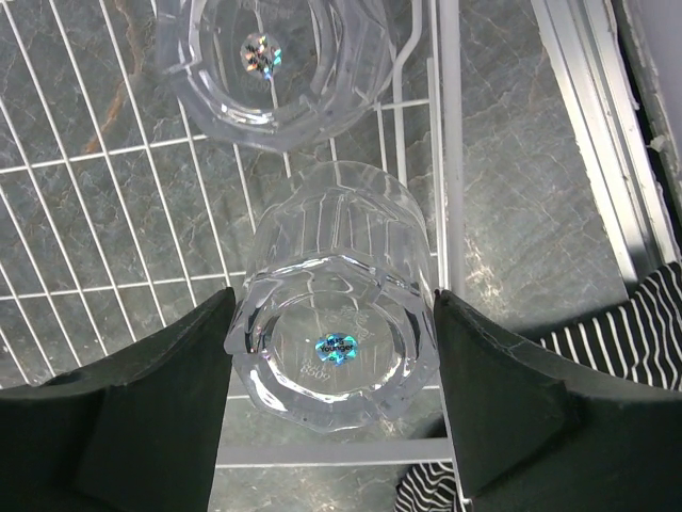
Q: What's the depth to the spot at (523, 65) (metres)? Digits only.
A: 0.237
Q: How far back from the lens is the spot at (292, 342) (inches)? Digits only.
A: 5.2
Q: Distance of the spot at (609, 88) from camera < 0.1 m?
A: no
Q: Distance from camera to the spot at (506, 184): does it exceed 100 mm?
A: yes
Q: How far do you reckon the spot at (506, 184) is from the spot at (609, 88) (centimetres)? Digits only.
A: 10.4
